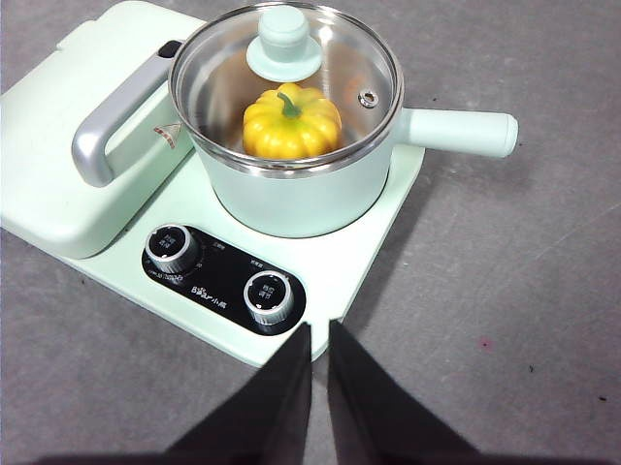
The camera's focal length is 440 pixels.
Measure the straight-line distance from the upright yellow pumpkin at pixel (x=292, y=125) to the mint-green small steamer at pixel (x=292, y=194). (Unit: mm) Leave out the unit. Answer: 72
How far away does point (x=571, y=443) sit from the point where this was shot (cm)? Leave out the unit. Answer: 31.5
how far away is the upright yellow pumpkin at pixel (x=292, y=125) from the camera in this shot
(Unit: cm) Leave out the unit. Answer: 33.4
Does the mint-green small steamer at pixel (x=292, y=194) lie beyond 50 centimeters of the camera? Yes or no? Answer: No
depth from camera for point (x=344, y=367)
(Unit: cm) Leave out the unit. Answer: 9.3
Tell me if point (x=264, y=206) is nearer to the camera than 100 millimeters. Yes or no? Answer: No
